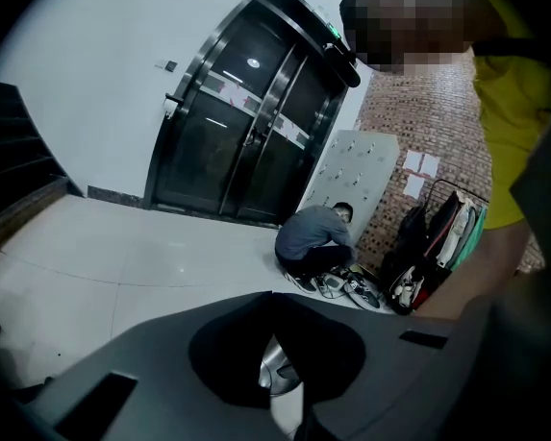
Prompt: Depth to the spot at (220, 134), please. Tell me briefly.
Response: The distance from the camera to the spot at (220, 134) is 1419 mm.

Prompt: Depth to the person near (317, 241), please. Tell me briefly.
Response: The distance from the camera to the person near (317, 241) is 1088 mm.

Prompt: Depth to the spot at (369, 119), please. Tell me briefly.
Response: The distance from the camera to the spot at (369, 119) is 1978 mm.

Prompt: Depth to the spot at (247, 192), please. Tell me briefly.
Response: The distance from the camera to the spot at (247, 192) is 1931 mm.

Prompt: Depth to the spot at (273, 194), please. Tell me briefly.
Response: The distance from the camera to the spot at (273, 194) is 2187 mm.

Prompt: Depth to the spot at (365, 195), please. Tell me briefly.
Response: The distance from the camera to the spot at (365, 195) is 1603 mm.

